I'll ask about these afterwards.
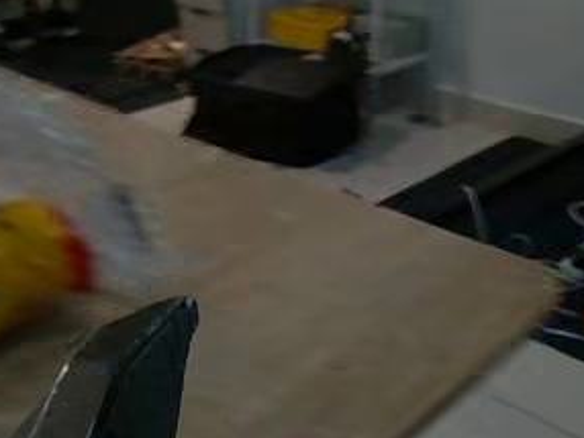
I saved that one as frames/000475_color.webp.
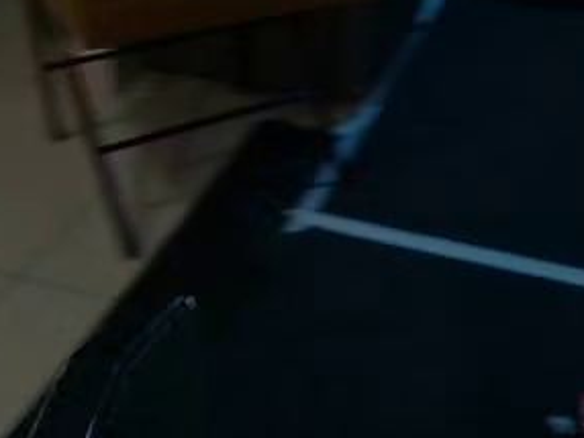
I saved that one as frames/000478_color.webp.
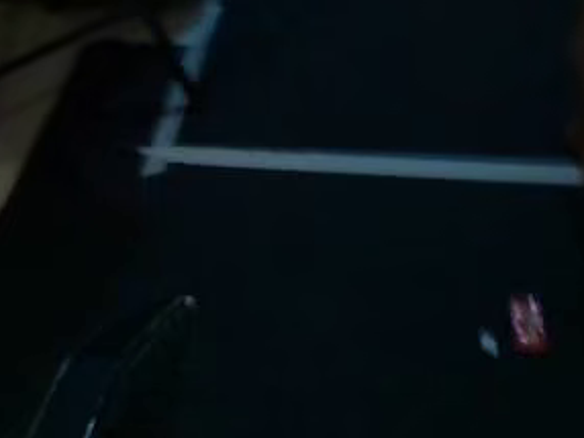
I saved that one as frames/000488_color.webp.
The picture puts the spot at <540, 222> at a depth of 41 in.
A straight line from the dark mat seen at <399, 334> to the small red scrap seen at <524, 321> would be 6 in long.
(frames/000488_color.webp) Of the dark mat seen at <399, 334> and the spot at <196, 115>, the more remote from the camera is the spot at <196, 115>.
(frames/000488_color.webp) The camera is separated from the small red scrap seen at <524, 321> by 36 in.
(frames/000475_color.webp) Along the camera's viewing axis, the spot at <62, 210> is 14 in out.
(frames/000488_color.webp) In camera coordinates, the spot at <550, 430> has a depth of 33 in.
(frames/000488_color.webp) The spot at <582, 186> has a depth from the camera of 42 in.
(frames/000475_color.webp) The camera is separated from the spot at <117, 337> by 4 in.
